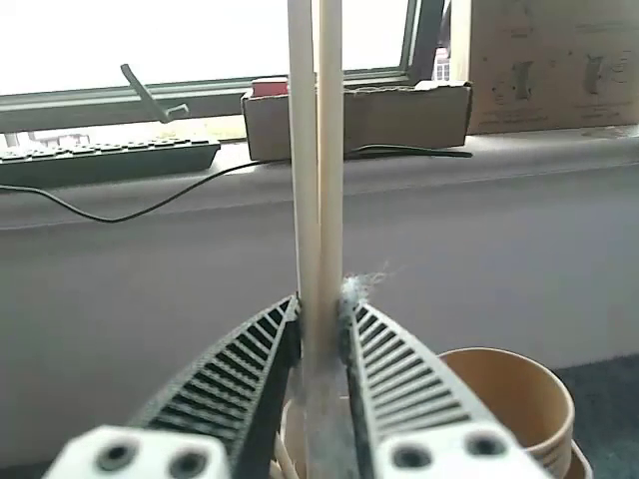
If I'm looking through this camera, how far away is the point at (260, 307)? Answer in centimetres. Leave out the unit.
43.1

In this picture, how far from the camera is the point at (467, 420)? Answer in centimetres. Leave out the unit.
8.3

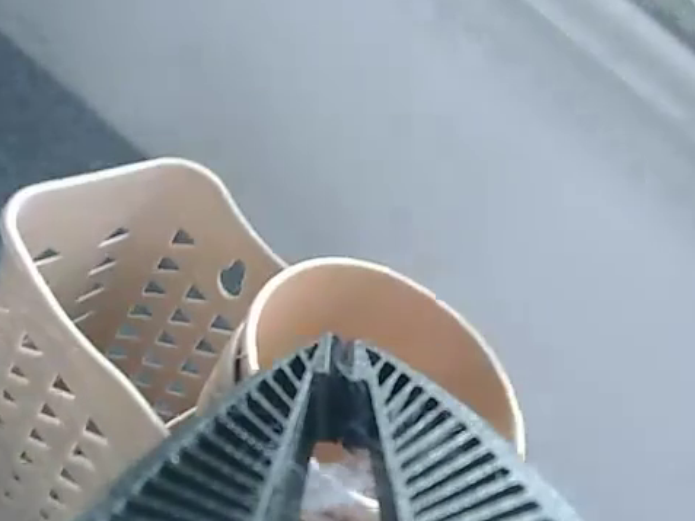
If I'm looking through this camera, how far away is the point at (292, 268)? Answer in centimetres. Leave out the unit.
18.3

In this picture, how far from the camera is the point at (41, 402)? Answer in centimetres. Leave out the unit.
19.6

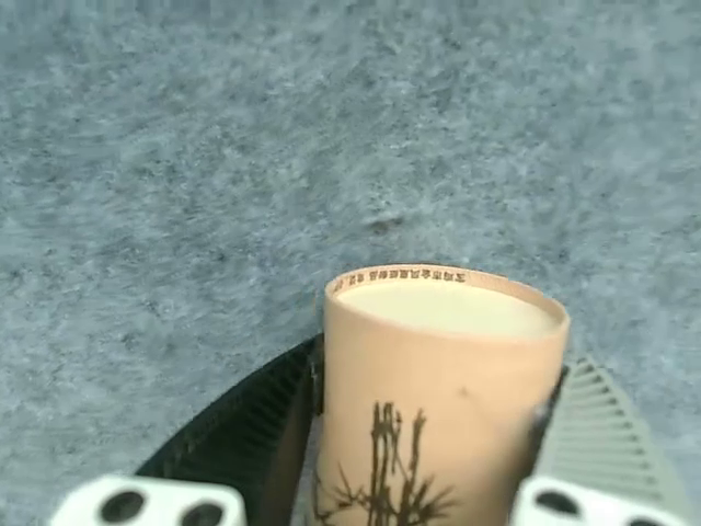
If I'm looking through this camera, how far away is the point at (3, 480)? Answer in centimetres. Leave out the unit.
17.8

In this picture, how far from the camera is the point at (242, 196)? Answer in centimetres. Leave out the unit.
13.2

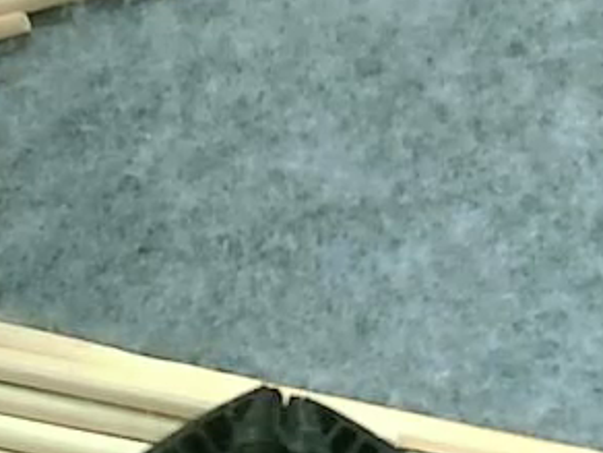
If I'm looking through this camera, how far away is the point at (29, 363)? Answer in centimetres. Leave out the unit.
16.1

In this picture, how far from the camera is the point at (226, 327)? Answer in centimetres. Leave out the unit.
16.2

